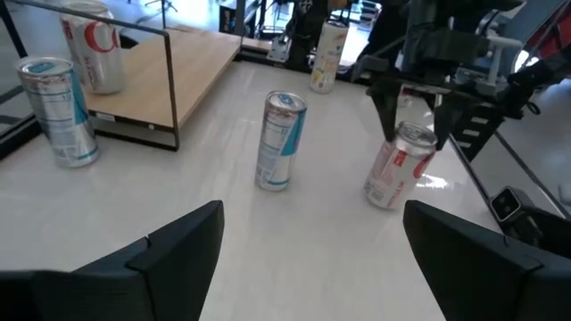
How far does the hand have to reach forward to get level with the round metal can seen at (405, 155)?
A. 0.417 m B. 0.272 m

B.

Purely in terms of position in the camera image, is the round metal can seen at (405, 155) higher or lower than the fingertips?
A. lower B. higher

B.

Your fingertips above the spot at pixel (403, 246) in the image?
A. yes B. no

A.

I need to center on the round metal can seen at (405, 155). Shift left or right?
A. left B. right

B.

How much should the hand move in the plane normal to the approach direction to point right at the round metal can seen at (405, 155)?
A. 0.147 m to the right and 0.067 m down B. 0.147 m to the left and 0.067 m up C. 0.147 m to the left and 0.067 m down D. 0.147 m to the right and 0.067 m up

A.

